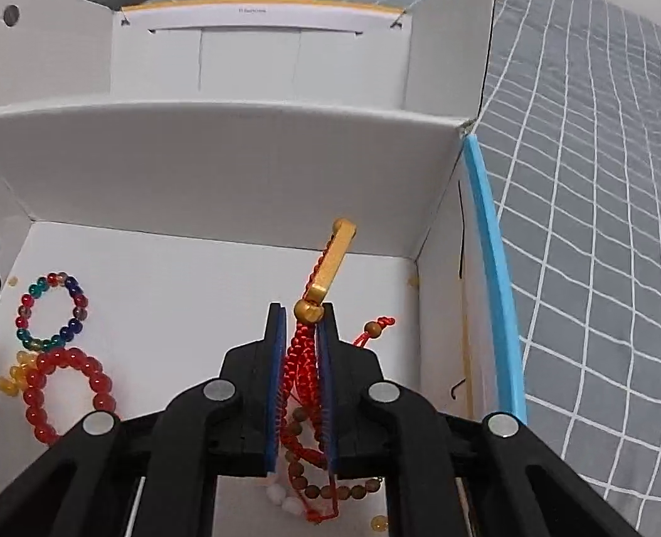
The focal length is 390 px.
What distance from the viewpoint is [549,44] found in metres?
0.537

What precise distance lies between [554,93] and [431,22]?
0.982ft

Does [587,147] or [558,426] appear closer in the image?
[558,426]

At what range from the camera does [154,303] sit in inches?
9.63

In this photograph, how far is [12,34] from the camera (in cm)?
18.8

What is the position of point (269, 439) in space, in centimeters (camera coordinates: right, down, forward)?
(-1.1, 3.4, 7.1)

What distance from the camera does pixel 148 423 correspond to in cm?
7.1

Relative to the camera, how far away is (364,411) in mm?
77

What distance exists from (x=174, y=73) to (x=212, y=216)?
0.233 meters

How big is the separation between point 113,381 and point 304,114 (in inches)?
7.88

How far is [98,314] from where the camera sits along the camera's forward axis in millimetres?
235

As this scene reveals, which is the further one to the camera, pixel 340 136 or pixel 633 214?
pixel 633 214

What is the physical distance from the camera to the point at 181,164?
209 mm

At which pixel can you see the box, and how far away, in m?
[230, 165], 0.207 m

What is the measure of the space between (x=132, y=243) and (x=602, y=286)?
38.7 cm

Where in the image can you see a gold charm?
(333, 262)

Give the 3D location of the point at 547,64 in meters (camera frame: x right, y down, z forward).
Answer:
(0.362, -0.315, 0.491)

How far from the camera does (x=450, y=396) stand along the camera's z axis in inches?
6.63

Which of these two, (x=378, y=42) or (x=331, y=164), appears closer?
(x=331, y=164)

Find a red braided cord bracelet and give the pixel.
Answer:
[302,366]
